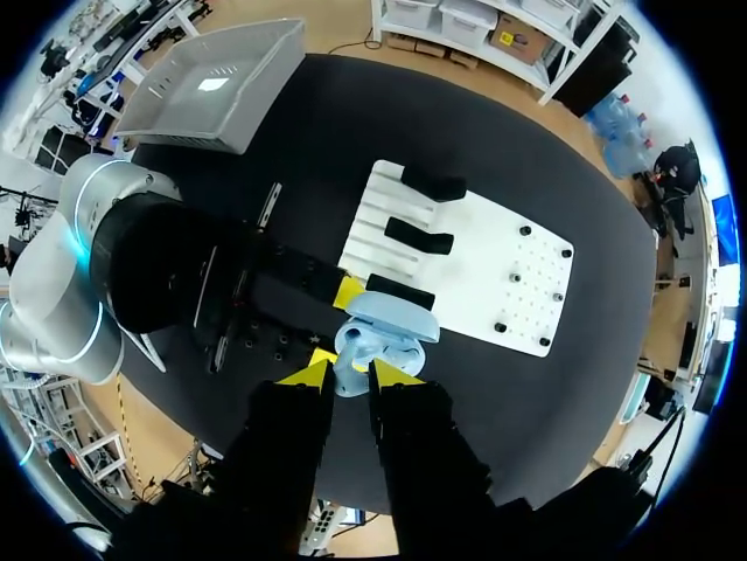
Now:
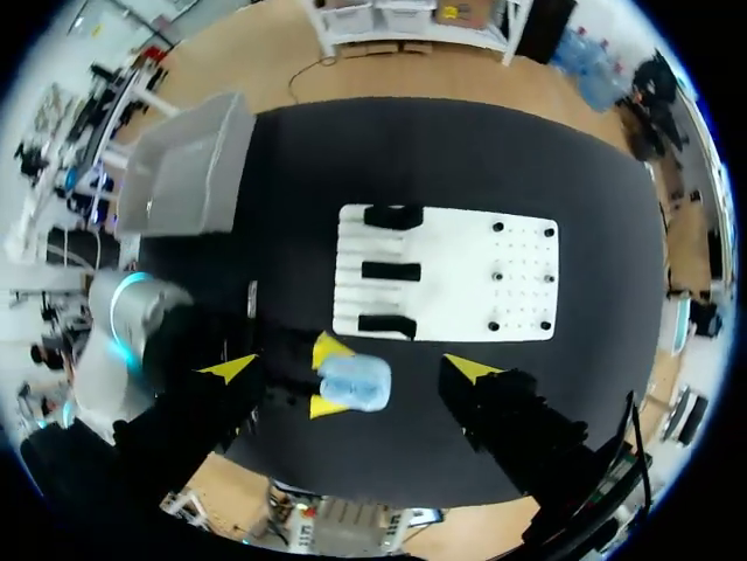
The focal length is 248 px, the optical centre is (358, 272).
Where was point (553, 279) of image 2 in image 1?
[561, 299]
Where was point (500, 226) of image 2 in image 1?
[527, 230]
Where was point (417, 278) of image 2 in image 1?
[445, 251]
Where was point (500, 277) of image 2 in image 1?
[516, 279]
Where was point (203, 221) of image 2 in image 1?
[221, 128]
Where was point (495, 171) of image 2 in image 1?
[531, 180]
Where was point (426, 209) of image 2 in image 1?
[466, 187]
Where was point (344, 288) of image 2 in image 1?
[357, 242]
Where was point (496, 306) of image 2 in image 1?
[505, 308]
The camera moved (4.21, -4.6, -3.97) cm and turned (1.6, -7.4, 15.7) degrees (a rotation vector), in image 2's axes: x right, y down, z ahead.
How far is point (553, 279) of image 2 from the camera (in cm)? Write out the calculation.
Same point in image 1: (561, 299)
Lens distortion: too large to triangulate
Estimated depth ≈ 24.0 cm
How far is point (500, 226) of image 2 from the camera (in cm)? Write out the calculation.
Same point in image 1: (527, 230)
Lens distortion: too large to triangulate
Estimated depth ≈ 26.2 cm
